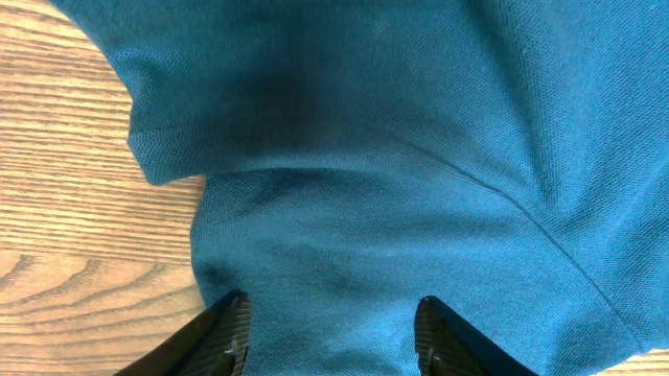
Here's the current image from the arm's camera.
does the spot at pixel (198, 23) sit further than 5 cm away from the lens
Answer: yes
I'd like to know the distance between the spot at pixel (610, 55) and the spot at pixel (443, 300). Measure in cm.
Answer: About 12.2 cm, straight-line.
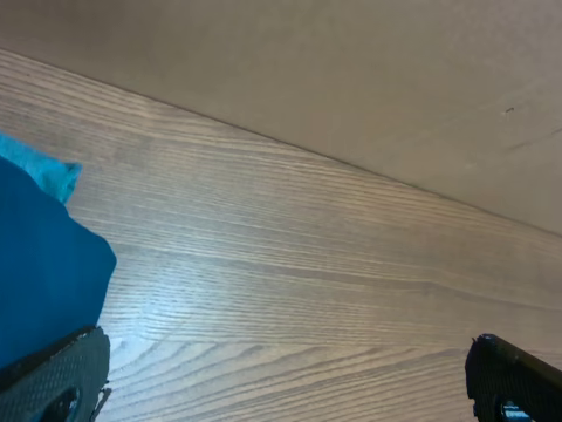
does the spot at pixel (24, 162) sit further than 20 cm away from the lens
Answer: yes
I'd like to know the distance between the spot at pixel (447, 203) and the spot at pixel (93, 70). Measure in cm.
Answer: About 58.5 cm, straight-line.
